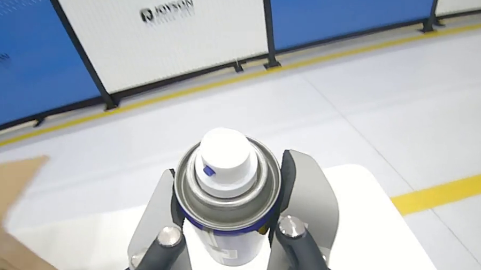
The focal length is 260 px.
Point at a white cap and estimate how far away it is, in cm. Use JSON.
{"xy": [226, 162], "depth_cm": 8.2}
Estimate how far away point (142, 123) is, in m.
1.881
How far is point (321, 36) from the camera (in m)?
2.181
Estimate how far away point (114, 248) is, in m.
0.400
